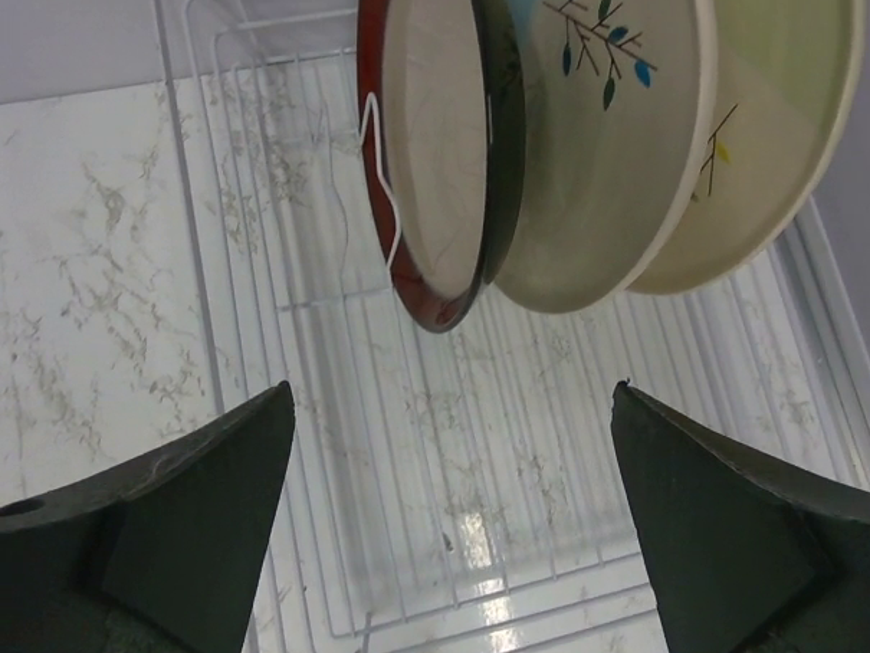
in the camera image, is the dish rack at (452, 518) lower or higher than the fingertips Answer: lower
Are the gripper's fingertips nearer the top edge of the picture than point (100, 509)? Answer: yes
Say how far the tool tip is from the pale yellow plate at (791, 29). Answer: 21.3 centimeters
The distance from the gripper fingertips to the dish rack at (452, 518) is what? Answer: 22.6 centimeters
